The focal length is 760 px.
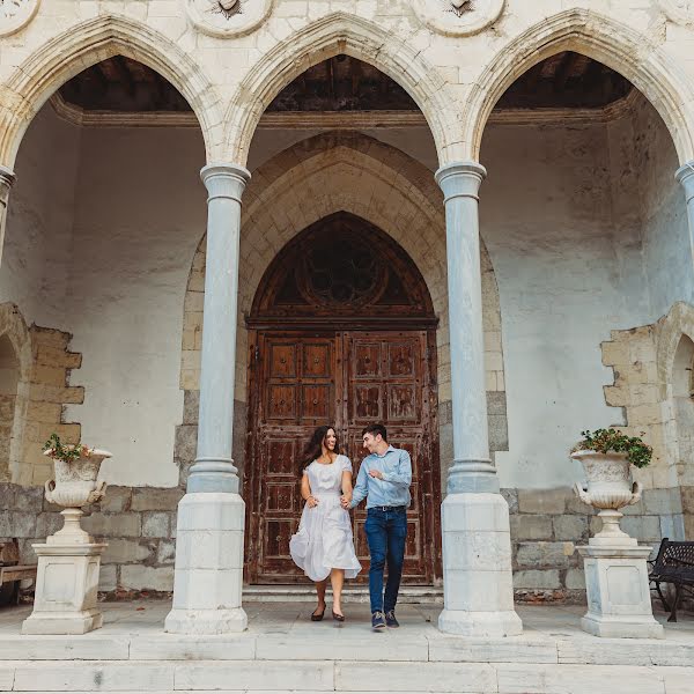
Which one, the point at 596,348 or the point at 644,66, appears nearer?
the point at 644,66

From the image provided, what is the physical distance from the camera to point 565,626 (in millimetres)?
5730

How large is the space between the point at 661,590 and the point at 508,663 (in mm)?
3012

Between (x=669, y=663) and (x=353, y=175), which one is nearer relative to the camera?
(x=669, y=663)

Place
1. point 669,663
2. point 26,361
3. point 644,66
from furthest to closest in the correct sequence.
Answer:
point 26,361, point 644,66, point 669,663

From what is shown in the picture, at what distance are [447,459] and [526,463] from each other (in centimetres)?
83

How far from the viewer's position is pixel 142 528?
7641 millimetres

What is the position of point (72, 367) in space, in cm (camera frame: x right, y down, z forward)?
(-291, 21, 802)

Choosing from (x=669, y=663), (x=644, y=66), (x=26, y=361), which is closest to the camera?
(x=669, y=663)

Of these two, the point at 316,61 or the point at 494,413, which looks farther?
the point at 494,413

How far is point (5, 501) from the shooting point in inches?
287

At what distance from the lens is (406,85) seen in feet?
20.9

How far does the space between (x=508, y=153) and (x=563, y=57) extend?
116 cm

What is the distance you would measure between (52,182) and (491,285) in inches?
193

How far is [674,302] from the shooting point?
7430 mm

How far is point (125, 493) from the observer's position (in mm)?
7719

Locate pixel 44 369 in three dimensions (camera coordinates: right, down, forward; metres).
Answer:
(-3.14, 0.23, 7.88)

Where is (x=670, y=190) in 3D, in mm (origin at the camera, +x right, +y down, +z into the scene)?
(3201, -1552, 7512)

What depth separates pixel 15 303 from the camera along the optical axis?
24.8 ft

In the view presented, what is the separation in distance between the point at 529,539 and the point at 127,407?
433cm

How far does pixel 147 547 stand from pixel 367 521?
303 centimetres

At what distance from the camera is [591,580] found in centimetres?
550

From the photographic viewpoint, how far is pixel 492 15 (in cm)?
632
